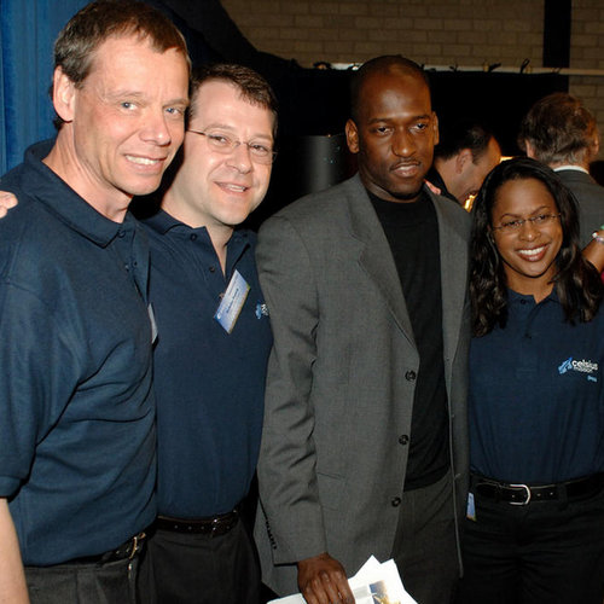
The gray suit jacket at pixel (347, 379) is at a depth of 1.66 meters.
The camera sees the name badge on shirt at pixel (232, 302) at a depth of 1.62 meters.
Relative to the camera, point (427, 493) sits at a depth of 1.75 meters.
The distance separating the gray suit jacket at pixel (347, 379) and the name badge on shirt at pixel (232, 302) is roughly 0.23 meters.
The depth of the navy blue polo shirt at pixel (204, 371) is 1.57 meters.
The z-distance from the camera to point (244, 306) is 1.65 meters.
